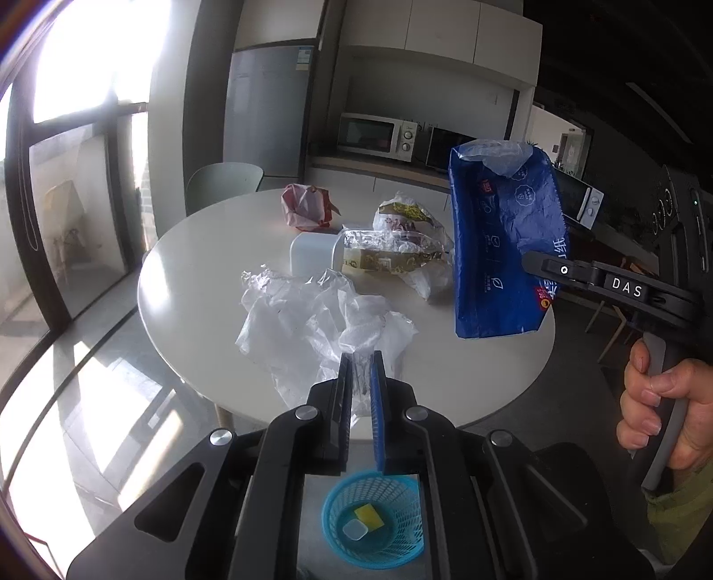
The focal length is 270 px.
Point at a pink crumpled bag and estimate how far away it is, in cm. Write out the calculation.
Position in the image: (308, 208)
Edges: (281, 205), (332, 211)
Apparent size = √((332 − 281)² + (211 − 205)²) = 51 px
True size ≈ 9.3 cm
Distance = focal length × true size ÷ apparent size = 270 × 9.3 ÷ 51 = 49.2 cm
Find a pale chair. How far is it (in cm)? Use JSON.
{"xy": [223, 183], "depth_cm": 96.6}
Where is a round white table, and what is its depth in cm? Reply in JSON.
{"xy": [187, 286], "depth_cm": 31.6}
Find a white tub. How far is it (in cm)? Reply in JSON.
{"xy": [314, 254], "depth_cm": 33.5}
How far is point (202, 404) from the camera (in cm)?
87.8
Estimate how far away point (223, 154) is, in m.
1.30
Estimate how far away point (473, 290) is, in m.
0.20
